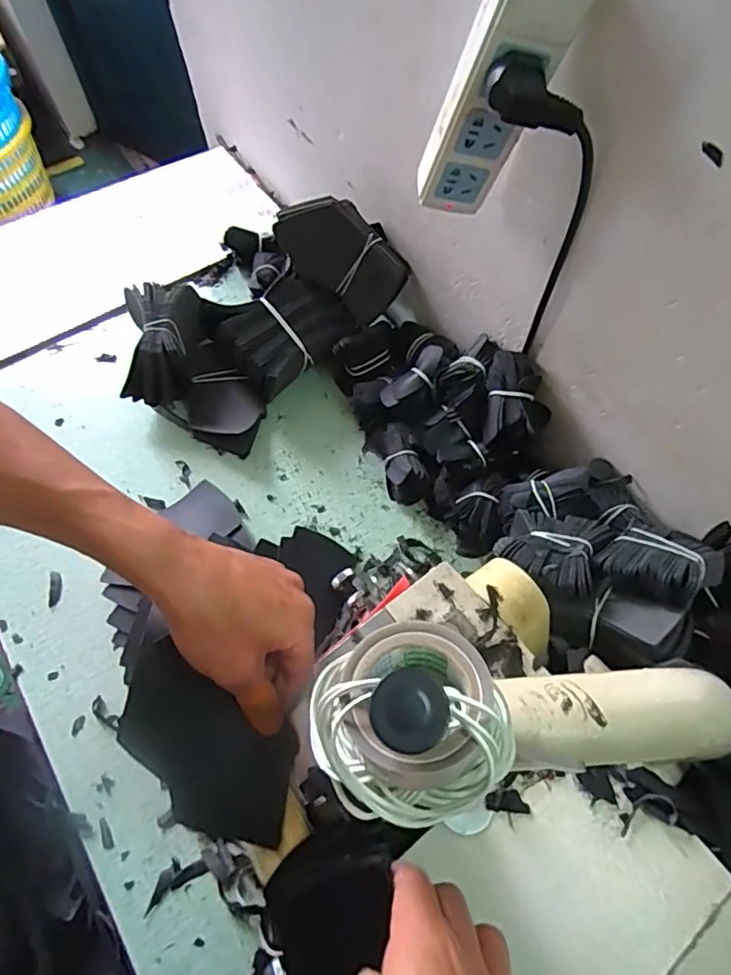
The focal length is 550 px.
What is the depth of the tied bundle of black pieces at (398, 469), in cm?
59.4
